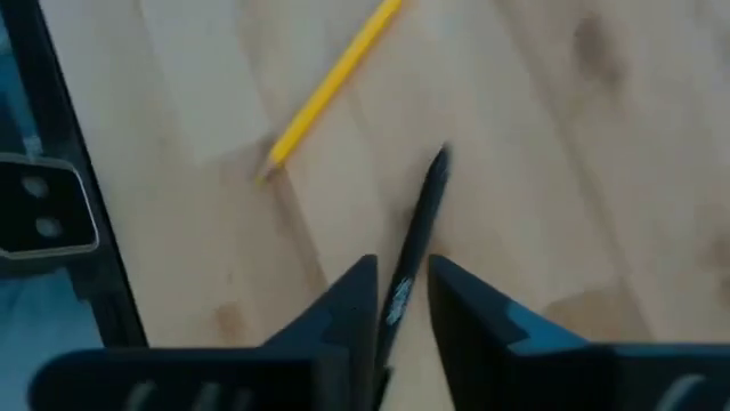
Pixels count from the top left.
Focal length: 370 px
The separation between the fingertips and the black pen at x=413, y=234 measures 5.9 centimeters.
